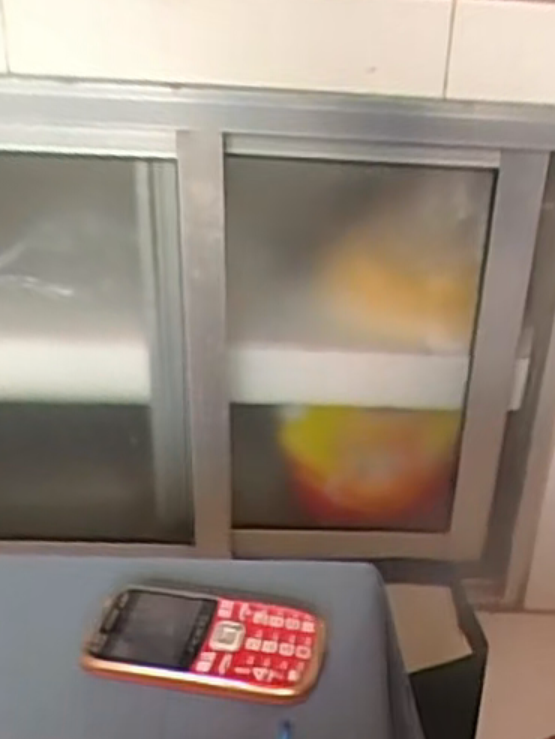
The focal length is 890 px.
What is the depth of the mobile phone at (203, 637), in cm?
50.2
